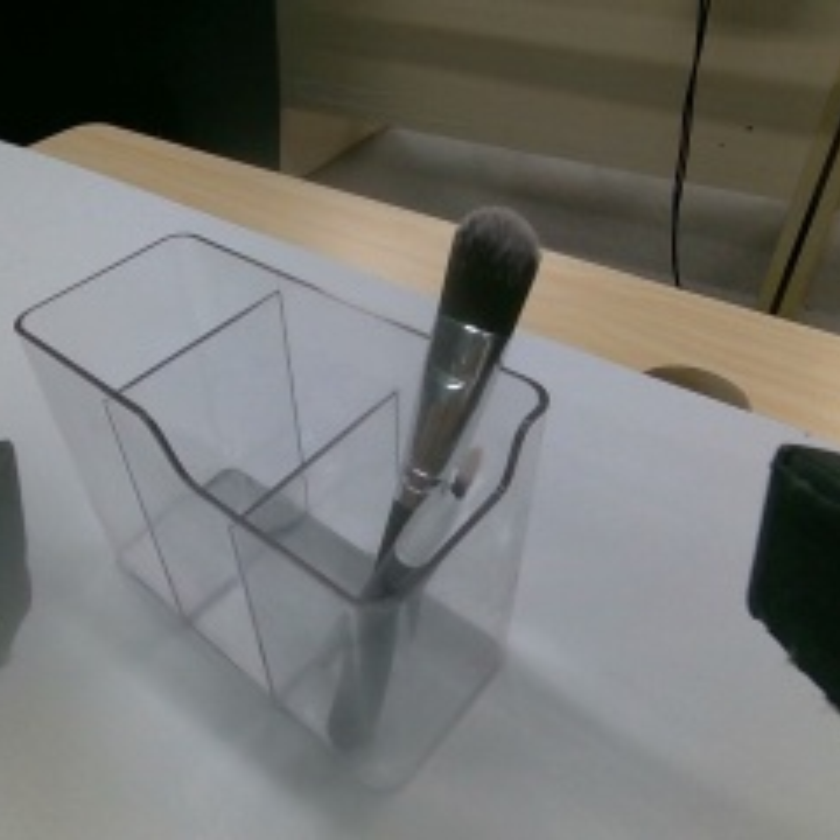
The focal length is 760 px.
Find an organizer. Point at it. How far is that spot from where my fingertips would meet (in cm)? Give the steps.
Where the fingertips would meet: pixel (377, 462), depth ≈ 11.2 cm
Organizer: pixel (229, 386), depth ≈ 21.3 cm
Ahead = object depth - fingertip depth = 21.3 - 11.2 = 10.1 cm
Right of the fingertips ≈ -3.3 cm
Down from the fingertips ≈ -1.5 cm
Distance = sqrt(ahead^2 + right^2 + down^2) = sqrt(10.1^2 + (-3.3)^2 + (-1.5)^2) = 10.7 cm
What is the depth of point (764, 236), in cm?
153.9
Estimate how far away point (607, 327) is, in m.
0.378
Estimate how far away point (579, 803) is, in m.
0.193
